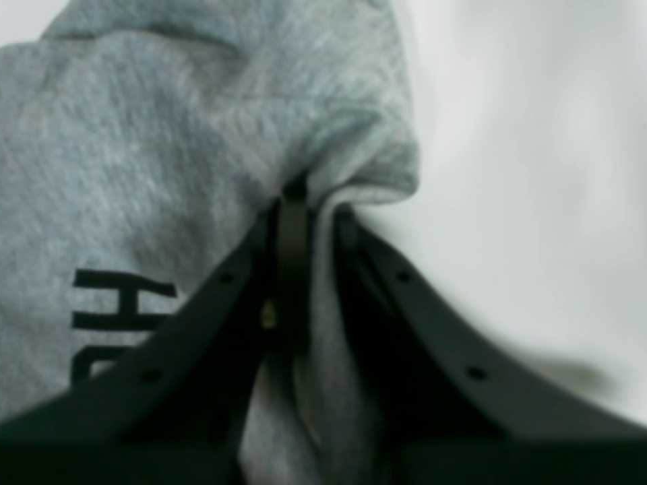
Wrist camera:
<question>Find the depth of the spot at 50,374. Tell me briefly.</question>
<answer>Estimated at 4.9 in.</answer>
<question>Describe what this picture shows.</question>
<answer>A close-up shows grey fabric with dark printed lettering, bunched up between dark gripper fingers in front of a plain white surface.</answer>
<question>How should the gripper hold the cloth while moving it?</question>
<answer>Firmly, without snagging or tearing it.</answer>
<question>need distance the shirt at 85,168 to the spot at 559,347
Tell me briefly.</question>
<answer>Somewhere around 6.1 in.</answer>
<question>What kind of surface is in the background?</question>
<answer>It is a plain white or very light surface.</answer>
